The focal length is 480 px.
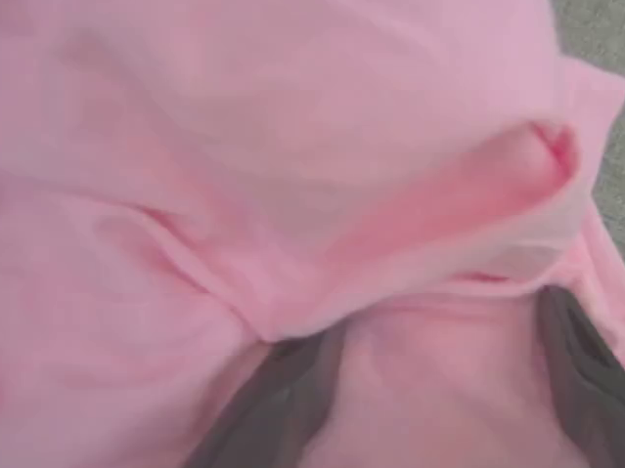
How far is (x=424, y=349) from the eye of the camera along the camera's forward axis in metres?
0.096

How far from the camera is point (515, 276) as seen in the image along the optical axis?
9.4cm

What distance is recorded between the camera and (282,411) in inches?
3.01

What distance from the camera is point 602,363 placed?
2.93 inches

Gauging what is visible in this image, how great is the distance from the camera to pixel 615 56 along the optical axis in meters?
0.105

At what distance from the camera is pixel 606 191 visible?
0.323ft

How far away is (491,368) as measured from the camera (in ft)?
0.299
